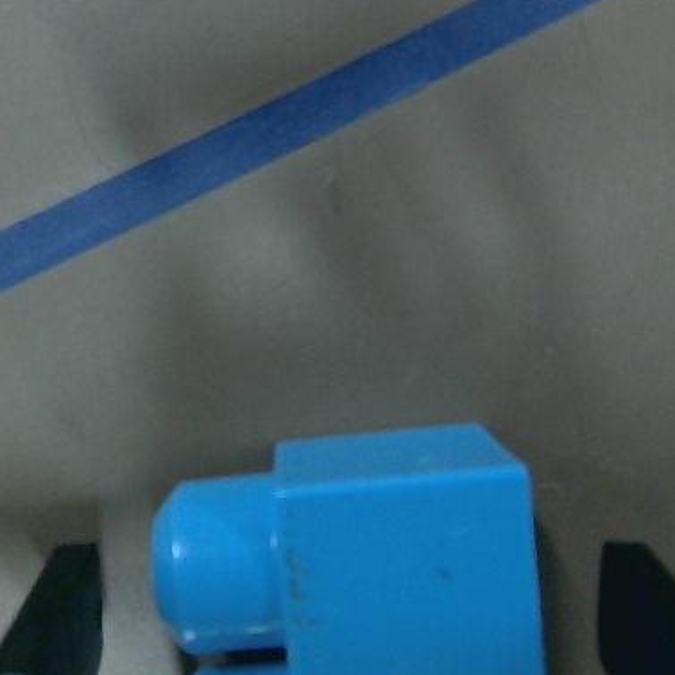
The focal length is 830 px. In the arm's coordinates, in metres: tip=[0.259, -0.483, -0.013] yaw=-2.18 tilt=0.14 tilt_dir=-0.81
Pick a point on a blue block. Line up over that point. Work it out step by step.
Blue block: at (394, 564)
Where the gripper would land: (355, 560)
Offset right in the image: about 0.002 m
Offset up in the image: about 0.013 m
Image right, in the arm's axes = (cos(yaw), sin(yaw)) = (cos(-2.18), sin(-2.18)) = (-0.572, -0.820)
Image up, in the arm's axes = (-sin(yaw), cos(yaw)) = (0.820, -0.572)
Move = offset right * image right + offset up * image up = 0.002 * (-0.572, -0.820) + 0.013 * (0.820, -0.572) = (0.010, -0.009) m
Target = tip + move = (0.259, -0.483) + (0.010, -0.009) = (0.269, -0.492) m
Length of the move = sqrt(0.010^2 + (-0.009)^2) = 0.013 m
Lined up already (within 0.02 m)? 0.013 < 0.02, so yes
